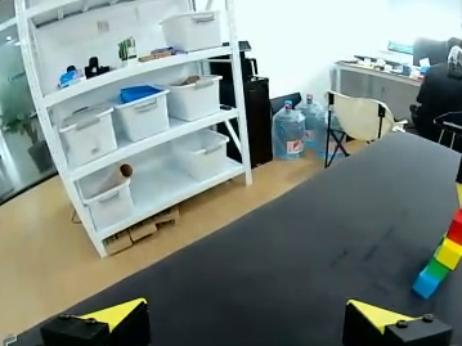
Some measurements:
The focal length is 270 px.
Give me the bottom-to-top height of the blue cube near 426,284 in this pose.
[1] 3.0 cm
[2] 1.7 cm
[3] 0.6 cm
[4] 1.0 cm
1
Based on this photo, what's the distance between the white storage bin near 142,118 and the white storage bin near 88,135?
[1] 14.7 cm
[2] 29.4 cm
2
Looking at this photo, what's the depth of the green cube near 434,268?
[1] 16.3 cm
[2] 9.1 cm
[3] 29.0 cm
3
